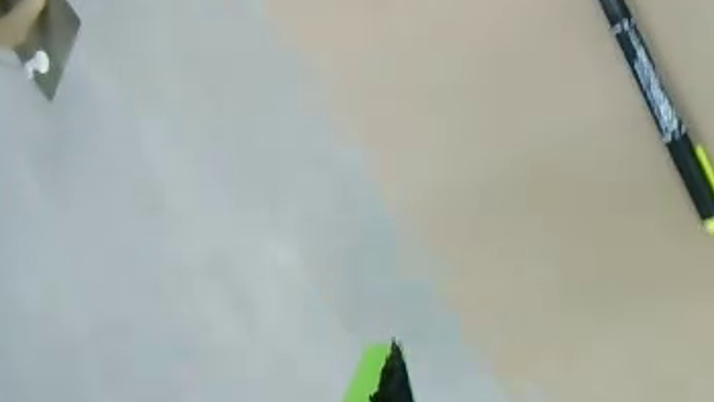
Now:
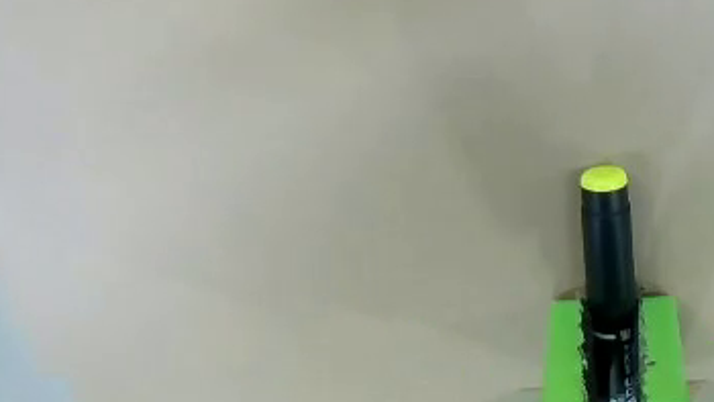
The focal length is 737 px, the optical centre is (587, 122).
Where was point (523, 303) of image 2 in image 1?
[596, 23]
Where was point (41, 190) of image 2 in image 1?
[346, 10]
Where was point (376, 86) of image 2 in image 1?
out of view
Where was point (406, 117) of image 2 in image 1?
out of view
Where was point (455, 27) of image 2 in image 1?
out of view
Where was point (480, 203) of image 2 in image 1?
out of view
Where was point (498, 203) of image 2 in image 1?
out of view
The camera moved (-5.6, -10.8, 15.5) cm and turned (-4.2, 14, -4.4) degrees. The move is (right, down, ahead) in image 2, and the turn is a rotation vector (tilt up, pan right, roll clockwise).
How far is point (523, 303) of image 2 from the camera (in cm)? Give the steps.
In image 1: (596, 23)
Lens distortion: small
Without the rotation = (596, 23) rotated by (4.2, -14, 4.4) degrees = (422, -42)
Parallax in y = -42 - 303 = -345 px
Pixels from centre = -42 - 122 = -164 px
Depth = (focal length · move down - pixels from centre · move ahead) / parallax = (737 · (-10.8) - (-164) · 15.5) / (-345) = (-7959.6 - (-2542)) / (-345) = -5417.6 / (-345) = 15.7 cm
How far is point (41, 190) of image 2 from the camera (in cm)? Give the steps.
In image 1: (346, 10)
Lens distortion: too large to triangulate
Depth ≈ 15.0 cm
